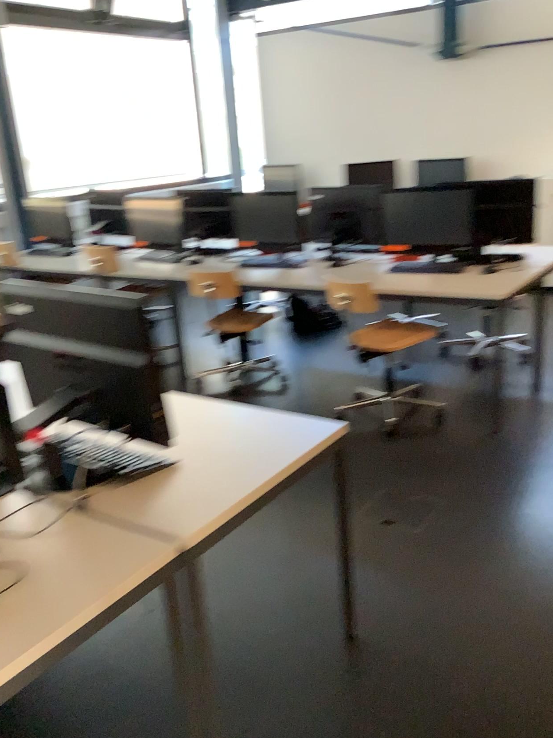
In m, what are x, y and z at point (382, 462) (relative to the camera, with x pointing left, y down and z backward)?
(-0.53, 0.47, -3.52)

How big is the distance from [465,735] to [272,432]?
38.2 inches

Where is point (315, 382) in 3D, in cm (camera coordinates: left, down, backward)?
(-26, 9, -463)

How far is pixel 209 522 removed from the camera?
63.2 inches

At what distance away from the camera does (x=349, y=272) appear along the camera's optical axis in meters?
4.05

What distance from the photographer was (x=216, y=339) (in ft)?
15.2

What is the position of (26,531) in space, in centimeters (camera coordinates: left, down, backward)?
(57, 37, -162)

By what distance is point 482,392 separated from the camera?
4.15 meters

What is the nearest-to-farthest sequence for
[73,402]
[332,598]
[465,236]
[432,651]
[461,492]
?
[73,402] → [432,651] → [332,598] → [461,492] → [465,236]

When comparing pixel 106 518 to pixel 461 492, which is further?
pixel 461 492

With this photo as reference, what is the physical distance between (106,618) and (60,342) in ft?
2.19

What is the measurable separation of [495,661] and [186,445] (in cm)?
115

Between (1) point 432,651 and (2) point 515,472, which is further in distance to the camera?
(2) point 515,472

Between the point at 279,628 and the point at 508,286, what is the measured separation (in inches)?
86.7

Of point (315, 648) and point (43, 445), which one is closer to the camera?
point (43, 445)

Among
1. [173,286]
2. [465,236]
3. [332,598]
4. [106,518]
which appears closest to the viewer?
[106,518]

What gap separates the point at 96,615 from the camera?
1.36 m

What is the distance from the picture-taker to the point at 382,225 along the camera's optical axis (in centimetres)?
423

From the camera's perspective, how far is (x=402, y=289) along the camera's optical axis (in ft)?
11.9

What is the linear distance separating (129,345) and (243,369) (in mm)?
3132

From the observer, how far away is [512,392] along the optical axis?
14.0 feet

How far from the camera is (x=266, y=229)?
461 cm

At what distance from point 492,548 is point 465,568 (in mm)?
176
